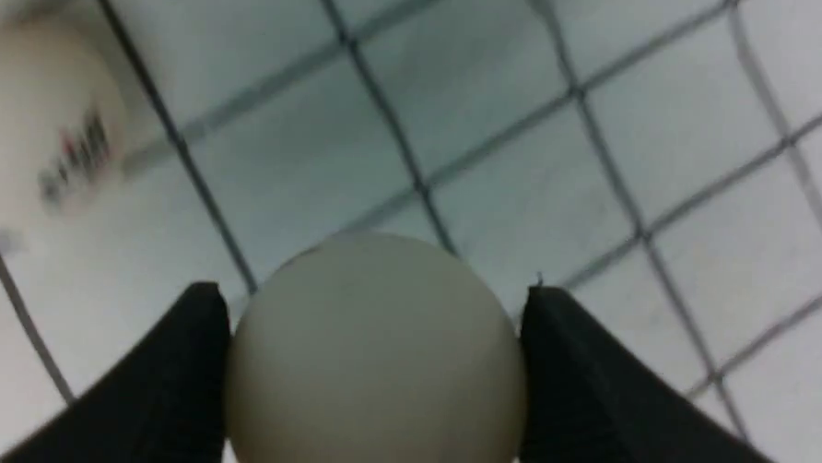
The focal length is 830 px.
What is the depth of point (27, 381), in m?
0.193
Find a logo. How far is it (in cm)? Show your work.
Position in the image: (73, 171)
Endpoints: (40, 186), (106, 135)
Apparent span = √((106 − 40)² + (186 − 135)²) = 83 px
Physical span ≈ 1.8 cm
Depth = focal length × physical span ÷ apparent span = 830 × 1.8 ÷ 83 = 18.0 cm
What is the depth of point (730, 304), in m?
0.229
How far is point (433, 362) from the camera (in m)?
0.103
